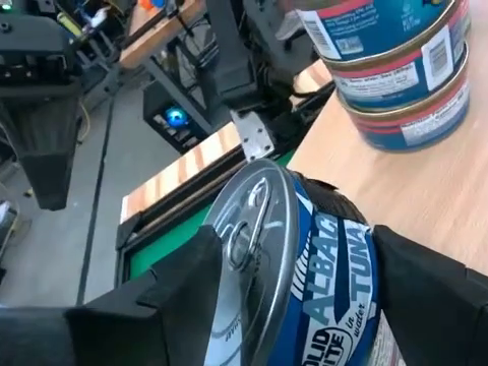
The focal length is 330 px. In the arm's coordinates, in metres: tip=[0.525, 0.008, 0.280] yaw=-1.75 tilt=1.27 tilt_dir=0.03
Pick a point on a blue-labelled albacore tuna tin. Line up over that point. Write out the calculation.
Blue-labelled albacore tuna tin: at (296, 269)
Where the gripper would land: (293, 243)
Gap right in the picture ≈ 0.007 m
Gap up in the picture ≈ -0.021 m
Picture right, in the arm's axes = (cos(yaw), sin(yaw)) = (cos(-1.75), sin(-1.75)) = (-0.178, -0.984)
Picture up, in the arm's axes = (-sin(yaw), cos(yaw)) = (0.984, -0.178)
Move = gap right × picture right + gap up × picture up = 0.007 × (-0.178, -0.984) + (-0.021) × (0.984, -0.178) = (-0.022, -0.003) m
Target = tip + move = (0.525, 0.008) + (-0.022, -0.003) = (0.503, 0.005) m
Length of the move = √((-0.022)² + (-0.003)²) = 0.022 m
Lined up before the move (within 0.02 m)? 0.022 ≥ 0.02, so no
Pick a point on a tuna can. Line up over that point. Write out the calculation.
Tuna can: at (333, 277)
Where the gripper would land: (293, 243)
Gap right in the picture ≈ 0.013 m
Gap up in the picture ≈ -0.020 m
Picture right, in the arm's axes = (cos(yaw), sin(yaw)) = (cos(-1.75), sin(-1.75)) = (-0.178, -0.984)
Picture up, in the arm's axes = (-sin(yaw), cos(yaw)) = (0.984, -0.178)
Move = gap right × picture right + gap up × picture up = 0.013 × (-0.178, -0.984) + (-0.020) × (0.984, -0.178) = (-0.022, -0.009) m
Target = tip + move = (0.525, 0.008) + (-0.022, -0.009) = (0.503, -0.001) m
Length of the move = √((-0.022)² + (-0.009)²) = 0.024 m
Lined up before the move (within 0.02 m)? 0.024 ≥ 0.02, so no
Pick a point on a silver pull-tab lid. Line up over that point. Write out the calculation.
Silver pull-tab lid: at (248, 236)
Where the gripper would land: (293, 243)
Gap right in the picture ≈ -0.009 m
Gap up in the picture ≈ -0.003 m
Picture right, in the arm's axes = (cos(yaw), sin(yaw)) = (cos(-1.75), sin(-1.75)) = (-0.178, -0.984)
Picture up, in the arm's axes = (-sin(yaw), cos(yaw)) = (0.984, -0.178)
Move = gap right × picture right + gap up × picture up = -0.009 × (-0.178, -0.984) + (-0.003) × (0.984, -0.178) = (-0.001, 0.009) m
Target = tip + move = (0.525, 0.008) + (-0.001, 0.009) = (0.524, 0.017) m
Length of the move = √((-0.001)² + 0.009²) = 0.009 m
Lined up before the move (within 0.02 m)? 0.009 < 0.02, so yes
